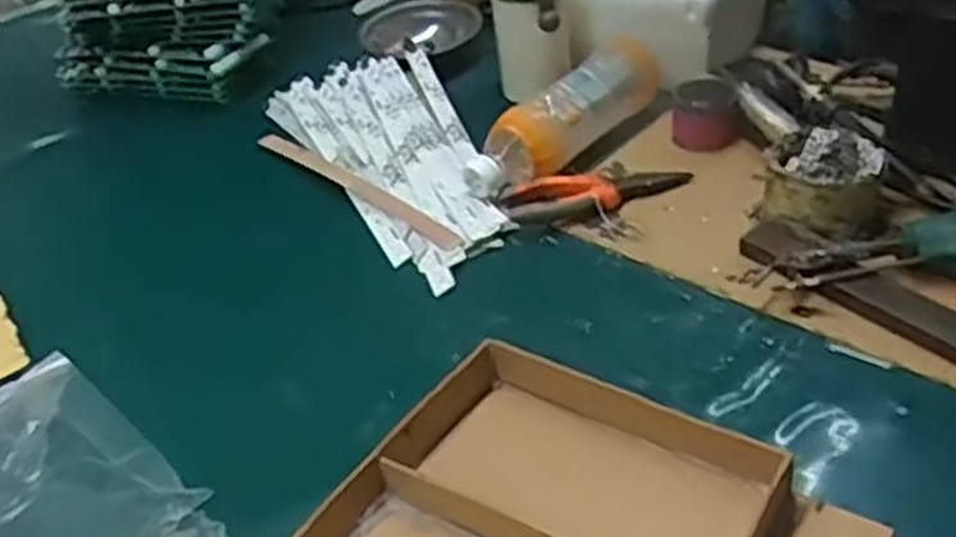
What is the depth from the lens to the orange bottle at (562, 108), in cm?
79.9
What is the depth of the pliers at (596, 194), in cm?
75.1
